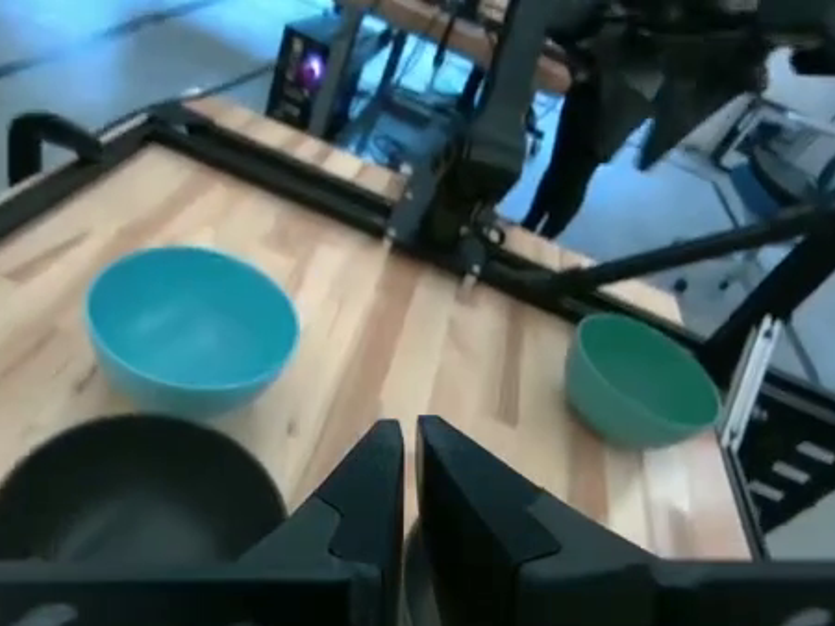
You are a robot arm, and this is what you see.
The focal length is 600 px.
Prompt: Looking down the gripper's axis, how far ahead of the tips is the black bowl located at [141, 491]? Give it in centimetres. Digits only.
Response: 21.2

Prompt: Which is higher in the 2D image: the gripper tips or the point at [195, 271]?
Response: the point at [195, 271]

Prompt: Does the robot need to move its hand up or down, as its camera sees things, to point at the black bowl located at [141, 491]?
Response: down

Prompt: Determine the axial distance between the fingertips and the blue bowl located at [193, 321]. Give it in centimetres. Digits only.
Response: 36.6

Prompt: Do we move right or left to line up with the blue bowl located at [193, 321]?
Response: left

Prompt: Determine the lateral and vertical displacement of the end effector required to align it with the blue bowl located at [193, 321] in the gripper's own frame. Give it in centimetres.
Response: left: 13.8, down: 9.6

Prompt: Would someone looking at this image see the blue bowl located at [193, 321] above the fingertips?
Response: yes

